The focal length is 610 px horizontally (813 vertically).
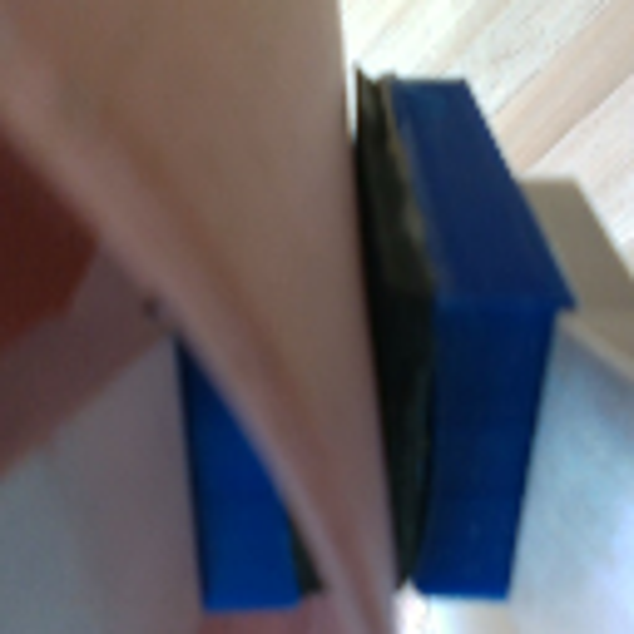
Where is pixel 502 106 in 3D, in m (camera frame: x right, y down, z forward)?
(0.107, -0.091, 0.357)

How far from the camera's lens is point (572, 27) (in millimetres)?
340

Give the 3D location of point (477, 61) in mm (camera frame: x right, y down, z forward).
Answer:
(90, -107, 348)

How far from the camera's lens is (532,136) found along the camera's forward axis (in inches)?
14.31

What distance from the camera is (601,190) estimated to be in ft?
1.231

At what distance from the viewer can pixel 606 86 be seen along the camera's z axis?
35.1cm

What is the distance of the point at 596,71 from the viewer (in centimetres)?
34.8

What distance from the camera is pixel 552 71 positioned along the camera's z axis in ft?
1.145

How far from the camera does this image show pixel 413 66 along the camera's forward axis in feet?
1.149

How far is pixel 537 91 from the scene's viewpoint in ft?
1.160

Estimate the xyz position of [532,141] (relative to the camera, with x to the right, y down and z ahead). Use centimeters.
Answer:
(12.7, -7.7, 36.5)

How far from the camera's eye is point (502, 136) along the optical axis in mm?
364
